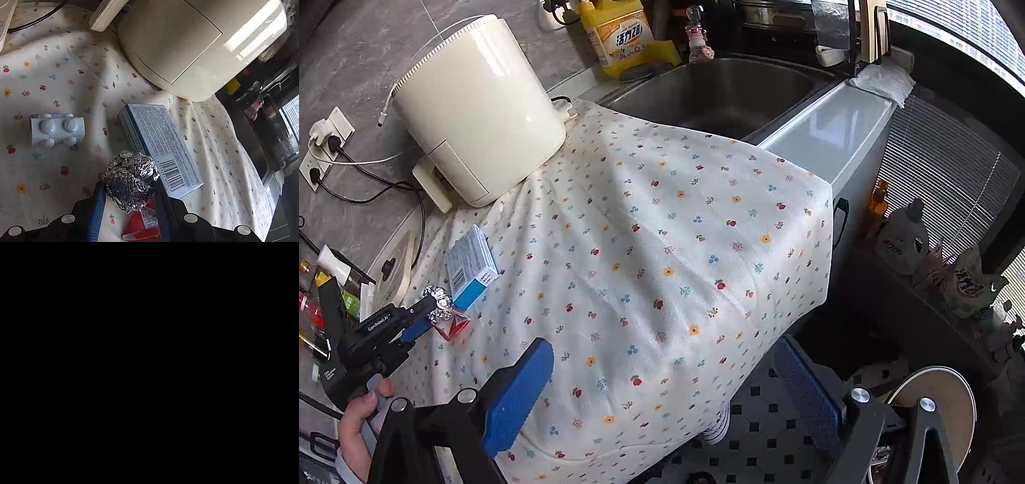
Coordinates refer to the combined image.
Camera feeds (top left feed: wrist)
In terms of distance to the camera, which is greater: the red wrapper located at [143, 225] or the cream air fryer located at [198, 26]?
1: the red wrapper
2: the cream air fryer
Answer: 2
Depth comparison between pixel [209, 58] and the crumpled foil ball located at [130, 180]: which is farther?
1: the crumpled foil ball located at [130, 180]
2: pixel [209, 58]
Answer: 2
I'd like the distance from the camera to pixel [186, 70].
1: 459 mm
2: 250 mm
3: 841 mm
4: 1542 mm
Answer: 2
